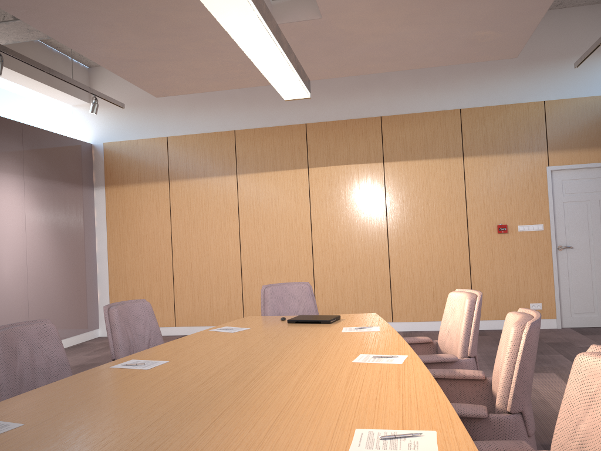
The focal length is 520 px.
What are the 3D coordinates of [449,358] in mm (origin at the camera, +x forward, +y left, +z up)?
(2950, -847, -753)

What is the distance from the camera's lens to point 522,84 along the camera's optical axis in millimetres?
7047

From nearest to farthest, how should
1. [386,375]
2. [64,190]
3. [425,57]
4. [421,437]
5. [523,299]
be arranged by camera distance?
1. [421,437]
2. [386,375]
3. [425,57]
4. [523,299]
5. [64,190]

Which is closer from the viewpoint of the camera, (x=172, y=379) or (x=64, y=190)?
(x=172, y=379)

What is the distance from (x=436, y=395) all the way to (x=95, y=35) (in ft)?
12.8

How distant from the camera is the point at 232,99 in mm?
7819

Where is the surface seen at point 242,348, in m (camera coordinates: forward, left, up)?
(2.85, 0.32, -0.67)

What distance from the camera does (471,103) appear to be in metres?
7.17

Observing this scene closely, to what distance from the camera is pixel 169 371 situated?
2401 millimetres

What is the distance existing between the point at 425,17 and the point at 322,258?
156 inches

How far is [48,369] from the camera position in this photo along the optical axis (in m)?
2.85

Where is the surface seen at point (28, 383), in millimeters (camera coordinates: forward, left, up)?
(2720, 1422, -824)

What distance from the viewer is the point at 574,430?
1544 millimetres

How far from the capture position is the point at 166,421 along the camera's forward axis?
1700 millimetres

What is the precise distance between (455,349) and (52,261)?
5.88 m

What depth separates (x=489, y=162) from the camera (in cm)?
710

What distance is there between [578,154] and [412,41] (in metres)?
3.48

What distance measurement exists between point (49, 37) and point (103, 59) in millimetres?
1554

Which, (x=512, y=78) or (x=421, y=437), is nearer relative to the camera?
(x=421, y=437)

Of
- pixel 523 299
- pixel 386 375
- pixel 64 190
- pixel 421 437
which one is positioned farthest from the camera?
pixel 64 190

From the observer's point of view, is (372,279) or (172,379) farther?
(372,279)

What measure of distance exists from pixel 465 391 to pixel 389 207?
16.0ft

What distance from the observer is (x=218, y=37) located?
444 cm
